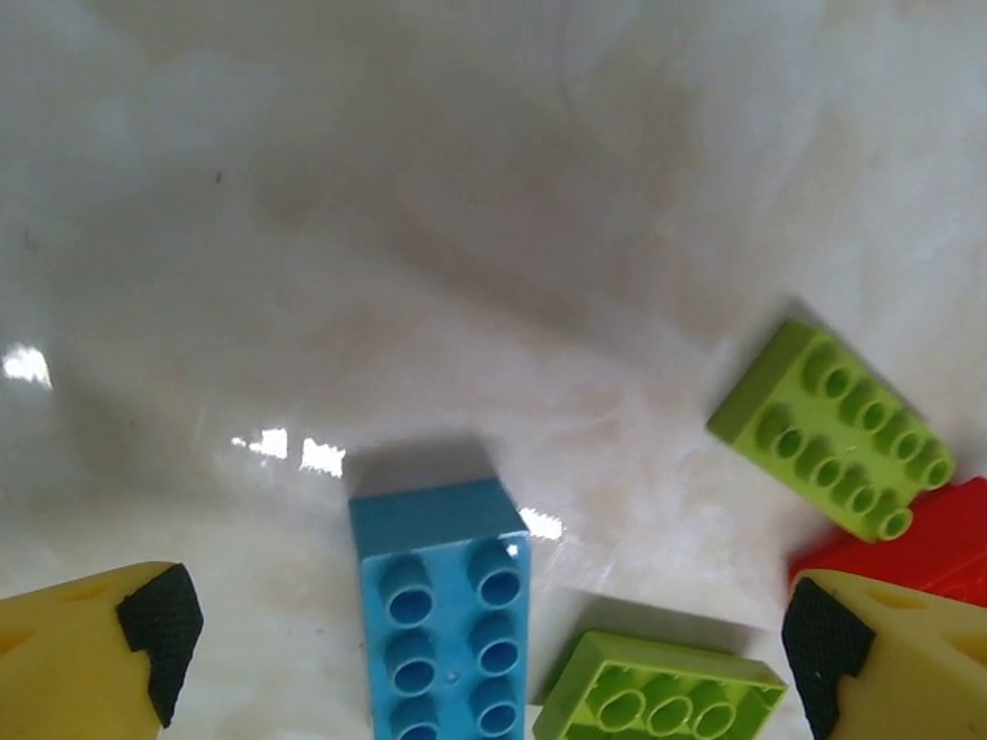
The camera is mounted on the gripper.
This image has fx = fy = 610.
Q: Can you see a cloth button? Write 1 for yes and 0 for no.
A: 0
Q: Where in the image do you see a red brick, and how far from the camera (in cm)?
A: (926, 540), 15.6 centimeters
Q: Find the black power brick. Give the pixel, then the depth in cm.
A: This image doesn't seem to have a black power brick in it.
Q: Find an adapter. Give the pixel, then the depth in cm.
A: I'd need a view that shows the adapter, and this one doesn't.
